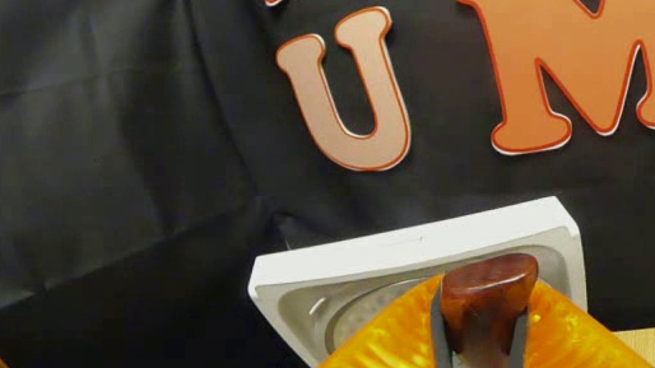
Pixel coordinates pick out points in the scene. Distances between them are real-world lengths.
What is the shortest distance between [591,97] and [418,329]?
472 millimetres

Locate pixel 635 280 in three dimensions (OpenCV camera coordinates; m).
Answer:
(0.441, 0.202, 0.488)

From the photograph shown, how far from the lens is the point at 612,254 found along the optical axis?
49.8 centimetres

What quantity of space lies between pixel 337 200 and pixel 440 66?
447 millimetres

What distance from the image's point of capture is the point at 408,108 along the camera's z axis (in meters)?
0.630

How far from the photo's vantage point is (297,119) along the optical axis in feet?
2.882

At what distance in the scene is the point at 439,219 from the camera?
703mm

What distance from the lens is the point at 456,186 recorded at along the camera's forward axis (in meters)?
0.639

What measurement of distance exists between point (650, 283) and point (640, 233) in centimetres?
11.1

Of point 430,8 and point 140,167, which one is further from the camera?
point 140,167

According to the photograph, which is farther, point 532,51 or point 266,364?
point 266,364

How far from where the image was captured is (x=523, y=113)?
499 mm

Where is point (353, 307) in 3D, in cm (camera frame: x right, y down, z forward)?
(1.2, 9.7, 27.4)

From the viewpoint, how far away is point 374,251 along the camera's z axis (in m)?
0.254

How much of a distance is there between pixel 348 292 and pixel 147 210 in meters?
0.665

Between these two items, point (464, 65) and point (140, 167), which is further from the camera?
point (140, 167)

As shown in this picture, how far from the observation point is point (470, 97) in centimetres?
54.6

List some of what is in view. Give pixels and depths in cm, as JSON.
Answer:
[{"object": "cooker lid", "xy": [405, 264], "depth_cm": 24.0}]
